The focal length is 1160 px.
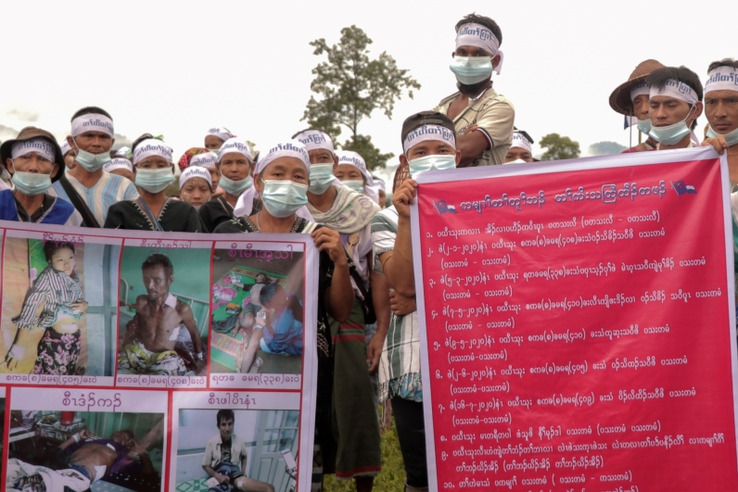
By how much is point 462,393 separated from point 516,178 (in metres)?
0.99

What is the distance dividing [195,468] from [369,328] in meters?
2.70

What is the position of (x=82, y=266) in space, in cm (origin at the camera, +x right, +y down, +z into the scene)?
(-128, 9, 537)

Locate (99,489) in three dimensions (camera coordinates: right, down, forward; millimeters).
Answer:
(-1188, 1084, 5260)

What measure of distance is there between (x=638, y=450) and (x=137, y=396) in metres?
2.23

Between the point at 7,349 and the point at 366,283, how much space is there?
1722 millimetres

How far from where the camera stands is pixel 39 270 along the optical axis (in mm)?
5346

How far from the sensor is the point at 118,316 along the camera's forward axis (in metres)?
5.34

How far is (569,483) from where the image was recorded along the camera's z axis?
4.92 metres

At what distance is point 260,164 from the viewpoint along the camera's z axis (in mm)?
5879

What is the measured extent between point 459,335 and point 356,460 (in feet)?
7.30

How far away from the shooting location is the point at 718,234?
16.1ft

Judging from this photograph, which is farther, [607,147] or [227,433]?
[607,147]

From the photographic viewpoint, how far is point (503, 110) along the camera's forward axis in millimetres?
6649

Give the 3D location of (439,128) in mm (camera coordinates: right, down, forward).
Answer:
(358, -591, 5840)

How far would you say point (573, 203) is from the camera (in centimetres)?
509

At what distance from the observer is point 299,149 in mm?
5815

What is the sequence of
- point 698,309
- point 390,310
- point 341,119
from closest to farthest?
point 698,309 < point 390,310 < point 341,119

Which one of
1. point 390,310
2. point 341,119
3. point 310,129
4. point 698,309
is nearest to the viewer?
point 698,309

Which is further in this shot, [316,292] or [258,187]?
[258,187]

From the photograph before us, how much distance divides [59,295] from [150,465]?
2.82 feet

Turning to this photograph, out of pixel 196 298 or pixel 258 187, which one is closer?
pixel 196 298

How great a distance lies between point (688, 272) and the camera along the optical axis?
193 inches
